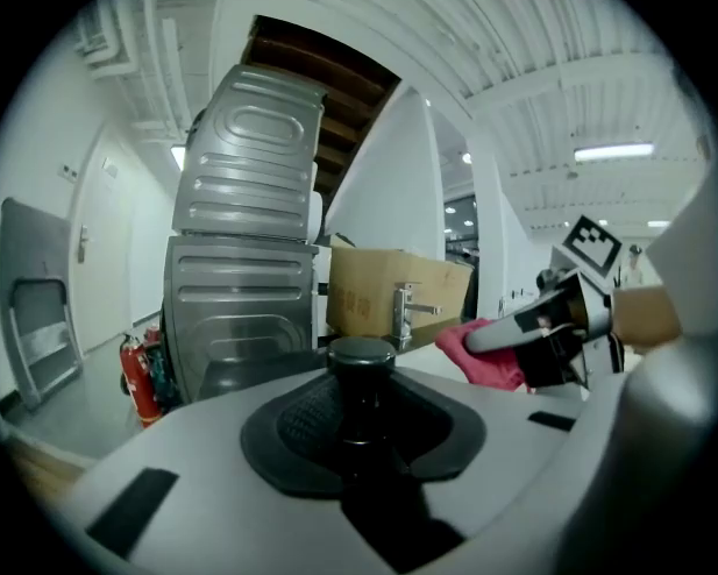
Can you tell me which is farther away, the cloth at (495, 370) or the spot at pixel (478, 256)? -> The spot at pixel (478, 256)
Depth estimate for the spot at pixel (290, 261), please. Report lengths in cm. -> 60.2 cm
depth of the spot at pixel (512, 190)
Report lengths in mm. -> 2455 mm
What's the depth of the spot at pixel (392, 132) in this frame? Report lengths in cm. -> 129.2 cm
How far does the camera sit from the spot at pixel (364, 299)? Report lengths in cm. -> 68.8 cm
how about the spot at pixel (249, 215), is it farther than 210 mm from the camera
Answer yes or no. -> Yes
